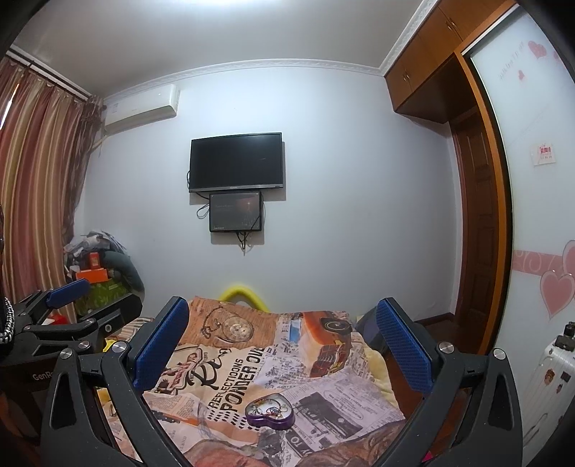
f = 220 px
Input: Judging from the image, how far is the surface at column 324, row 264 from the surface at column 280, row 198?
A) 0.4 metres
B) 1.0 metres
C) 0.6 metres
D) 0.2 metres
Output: C)
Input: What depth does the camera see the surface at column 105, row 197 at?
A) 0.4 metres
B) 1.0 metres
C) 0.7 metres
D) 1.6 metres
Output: D)
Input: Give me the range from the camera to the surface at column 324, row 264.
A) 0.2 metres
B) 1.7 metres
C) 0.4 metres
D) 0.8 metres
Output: B)
